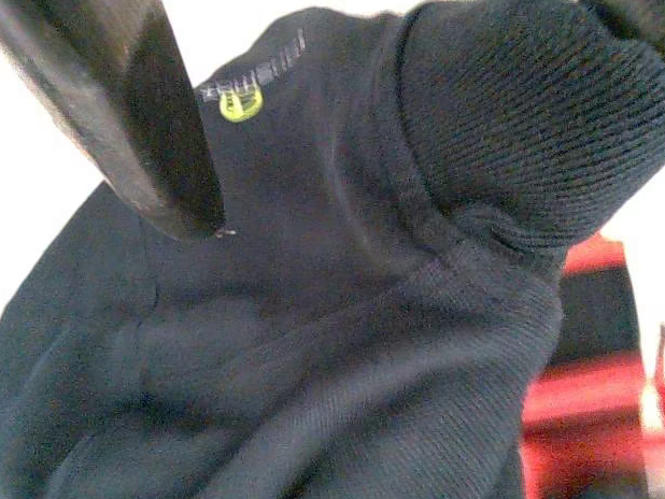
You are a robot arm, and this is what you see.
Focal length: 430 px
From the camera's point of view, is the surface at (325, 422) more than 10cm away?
No.
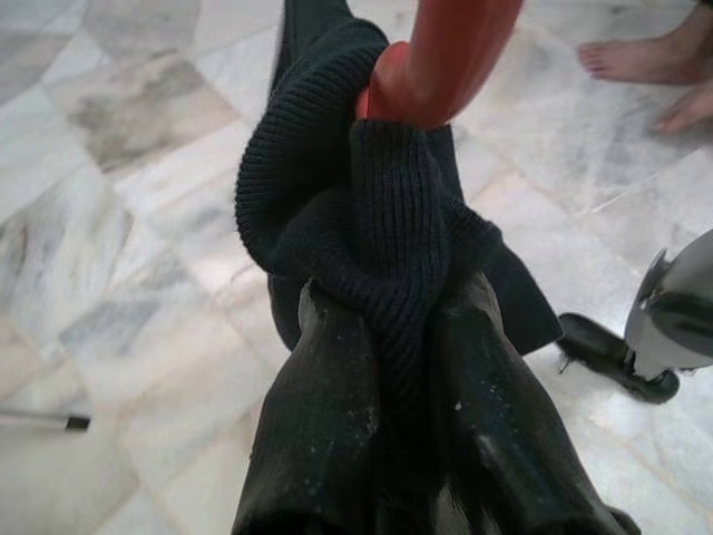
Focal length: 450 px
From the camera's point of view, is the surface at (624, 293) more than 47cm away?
Yes.
